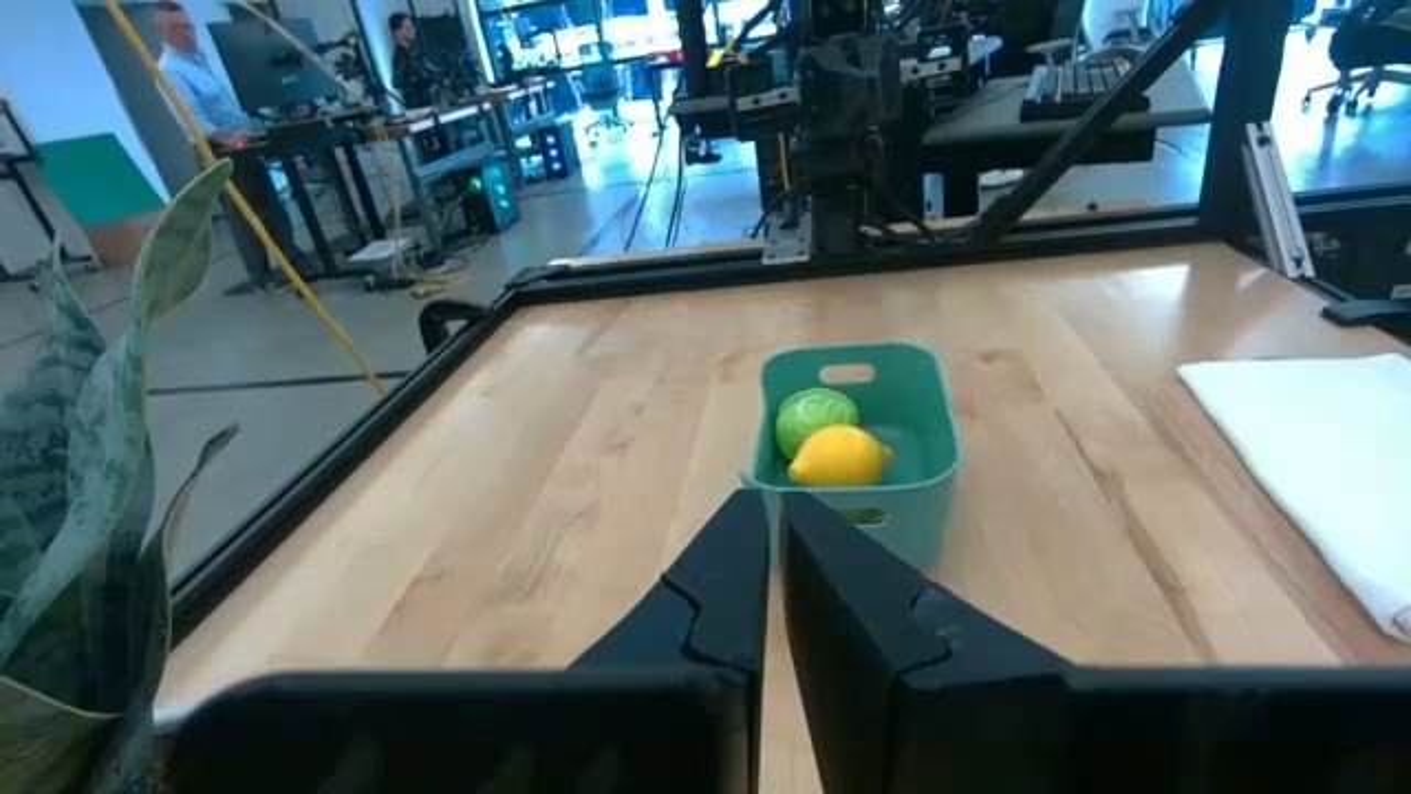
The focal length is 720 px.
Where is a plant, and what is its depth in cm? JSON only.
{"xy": [56, 664], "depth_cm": 17.3}
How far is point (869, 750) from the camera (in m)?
0.07
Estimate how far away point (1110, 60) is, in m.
1.16
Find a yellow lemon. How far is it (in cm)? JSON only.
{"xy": [845, 459], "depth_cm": 37.2}
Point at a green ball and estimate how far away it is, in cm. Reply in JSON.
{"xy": [816, 409], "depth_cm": 41.2}
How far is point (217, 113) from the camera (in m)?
3.66
